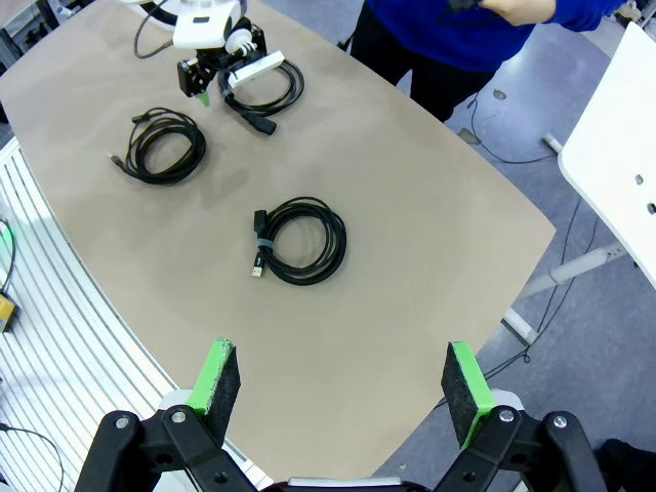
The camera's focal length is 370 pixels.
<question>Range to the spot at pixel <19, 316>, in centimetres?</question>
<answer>59.1cm</answer>
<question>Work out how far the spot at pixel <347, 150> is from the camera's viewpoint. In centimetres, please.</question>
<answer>58.4cm</answer>
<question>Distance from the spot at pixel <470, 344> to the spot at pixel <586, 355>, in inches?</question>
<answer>55.5in</answer>
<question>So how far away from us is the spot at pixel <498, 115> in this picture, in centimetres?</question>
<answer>177.4cm</answer>
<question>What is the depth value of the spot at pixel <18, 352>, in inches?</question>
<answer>22.4in</answer>
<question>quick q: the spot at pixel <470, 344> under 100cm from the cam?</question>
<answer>yes</answer>
